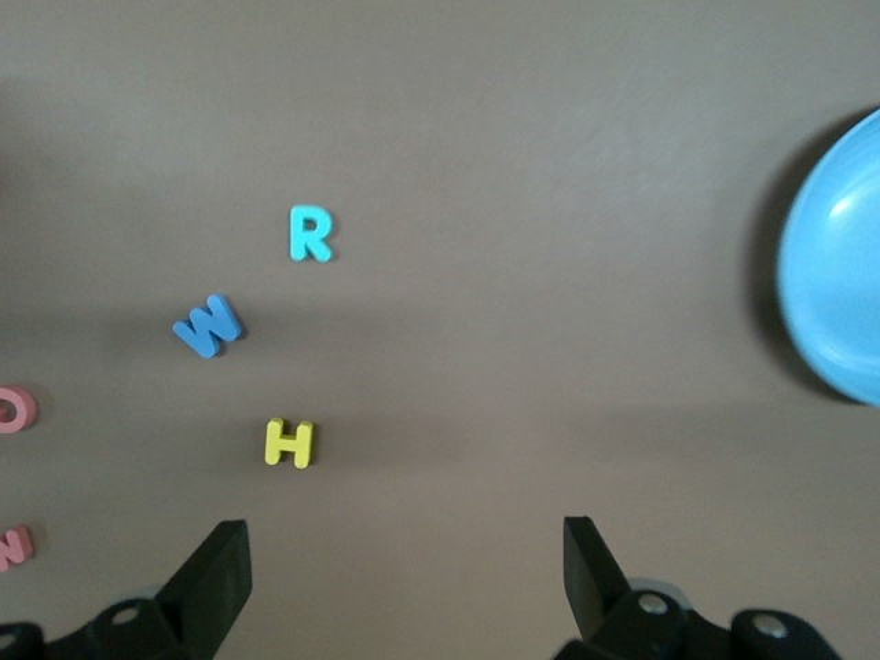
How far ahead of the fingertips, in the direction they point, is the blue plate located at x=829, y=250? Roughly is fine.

19 centimeters forward.

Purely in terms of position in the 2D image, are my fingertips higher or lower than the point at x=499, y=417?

The fingertips are lower in the 2D image.

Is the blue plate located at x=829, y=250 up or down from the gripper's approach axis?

You'd move up.

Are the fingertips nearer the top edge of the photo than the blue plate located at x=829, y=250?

No.

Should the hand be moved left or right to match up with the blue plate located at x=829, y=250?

Looks like right.

